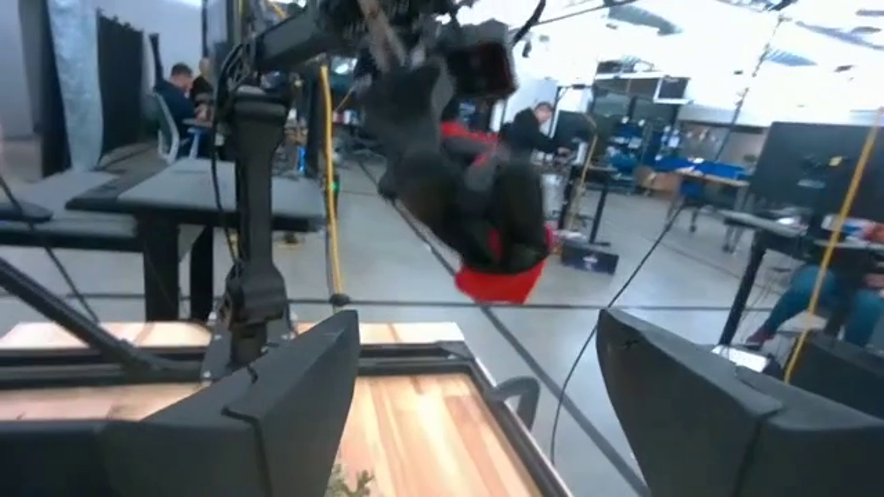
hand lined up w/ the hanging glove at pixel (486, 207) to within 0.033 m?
yep
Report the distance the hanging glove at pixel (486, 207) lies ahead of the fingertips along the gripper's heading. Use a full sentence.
The approach-axis offset between the TCP and the hanging glove at pixel (486, 207) is 157 mm.
